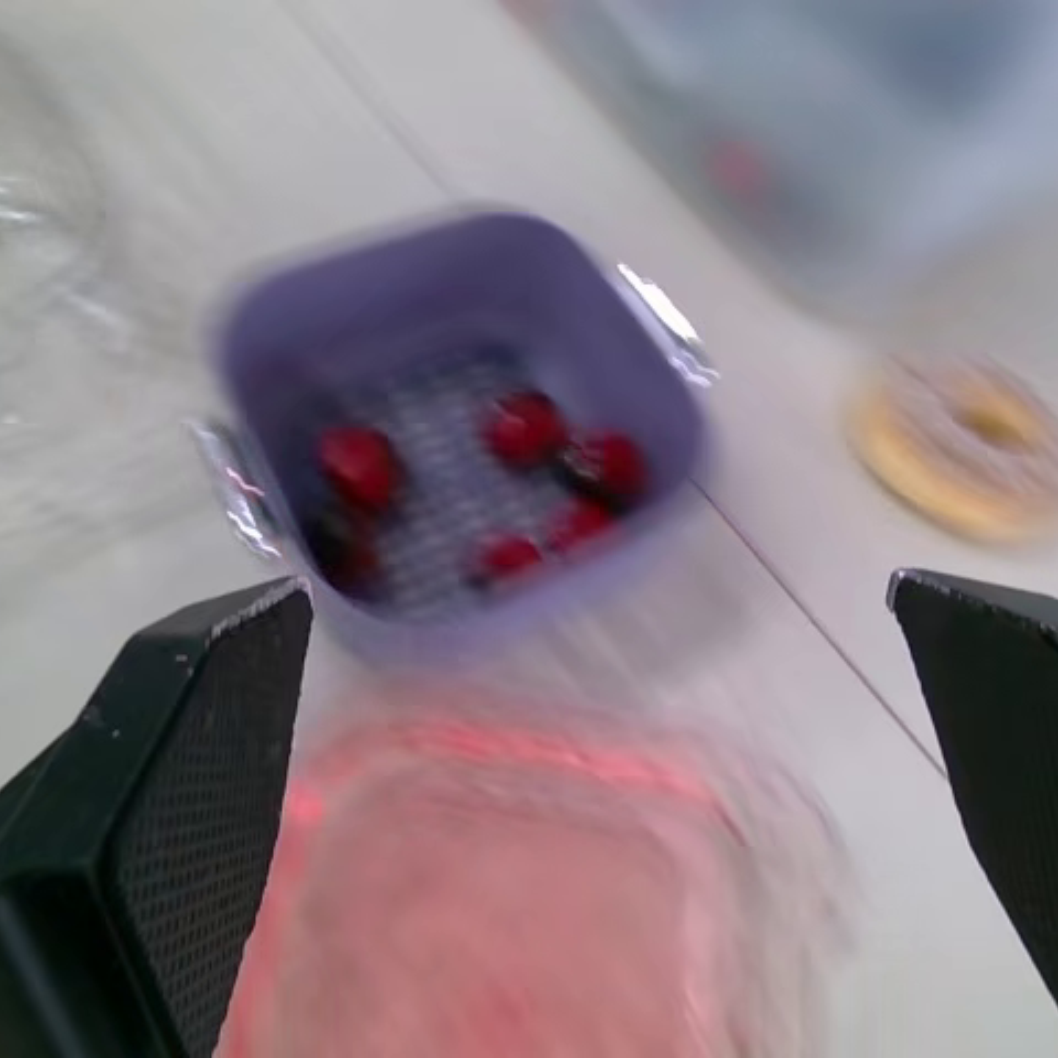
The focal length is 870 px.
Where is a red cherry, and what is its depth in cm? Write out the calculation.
Position in the image: (525, 430)
Edges: (497, 401), (552, 456)
Span in the image = √((552 - 497)² + (456 - 401)²) = 78 px
Actual span ≈ 2.9 cm
Distance = focal length × actual span / span in the image = 870 × 2.9 / 78 = 32.3 cm
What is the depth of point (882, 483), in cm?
35.7
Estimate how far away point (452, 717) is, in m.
0.291
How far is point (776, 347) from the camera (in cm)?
38.2
